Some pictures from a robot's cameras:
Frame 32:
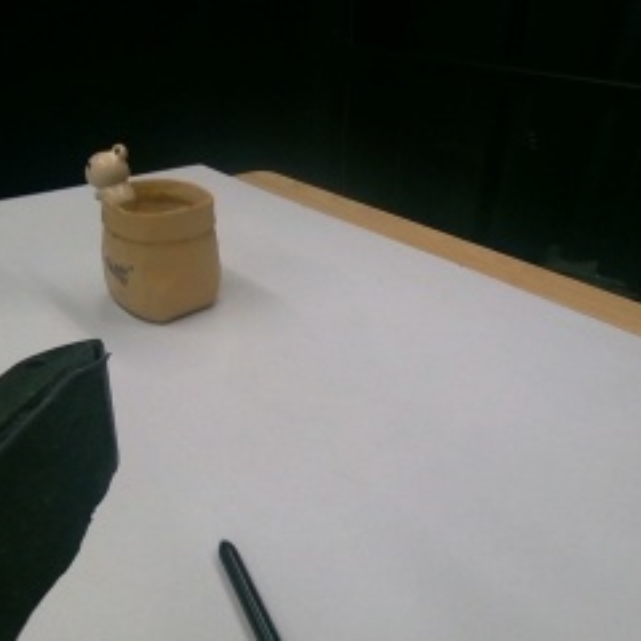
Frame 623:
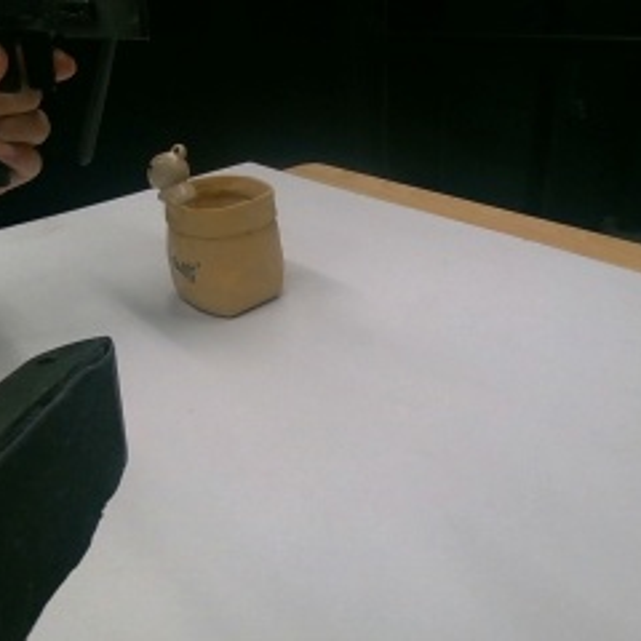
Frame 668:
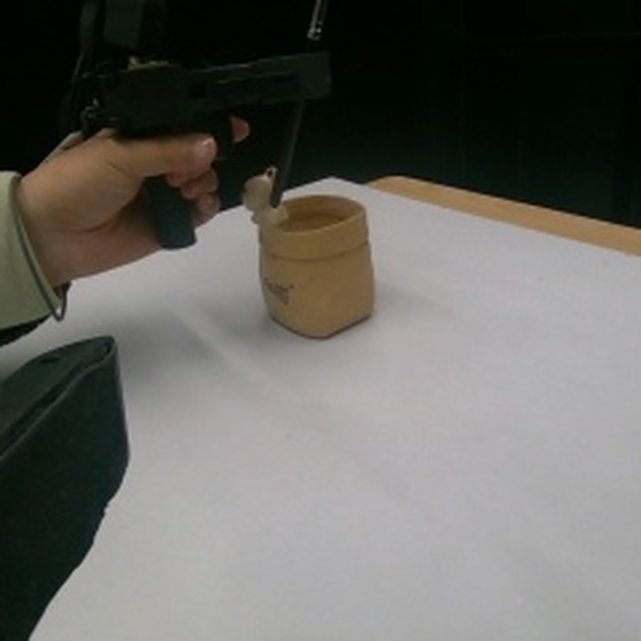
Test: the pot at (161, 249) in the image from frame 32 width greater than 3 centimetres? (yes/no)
yes
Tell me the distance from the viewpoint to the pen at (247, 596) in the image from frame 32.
21.2 centimetres
